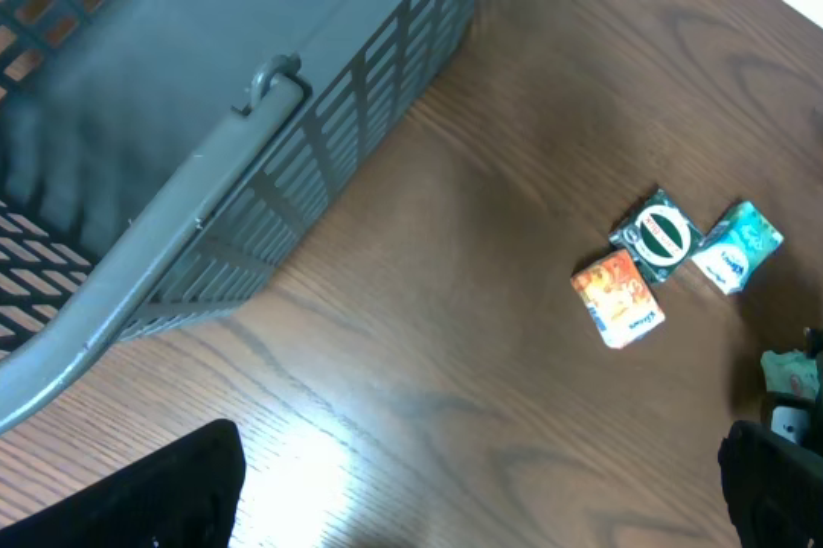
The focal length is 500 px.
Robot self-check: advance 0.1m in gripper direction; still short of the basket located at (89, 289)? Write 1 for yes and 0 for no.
0

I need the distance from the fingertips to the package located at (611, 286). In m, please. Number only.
0.354

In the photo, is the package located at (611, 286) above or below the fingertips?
above

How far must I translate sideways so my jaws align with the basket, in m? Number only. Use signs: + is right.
-0.129

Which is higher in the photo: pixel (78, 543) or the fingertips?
the fingertips

